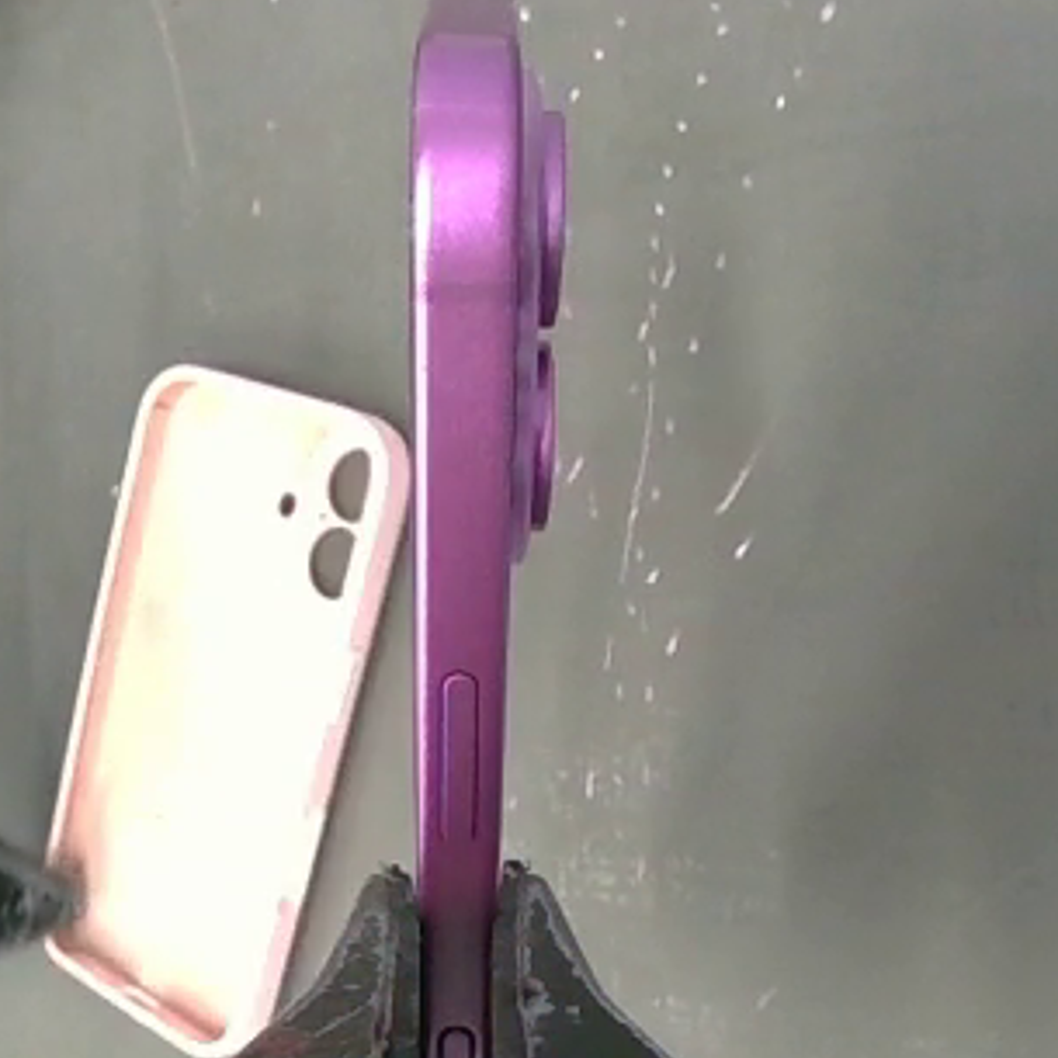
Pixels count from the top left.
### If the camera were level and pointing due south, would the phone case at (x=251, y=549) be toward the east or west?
East

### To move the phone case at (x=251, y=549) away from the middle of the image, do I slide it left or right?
Left

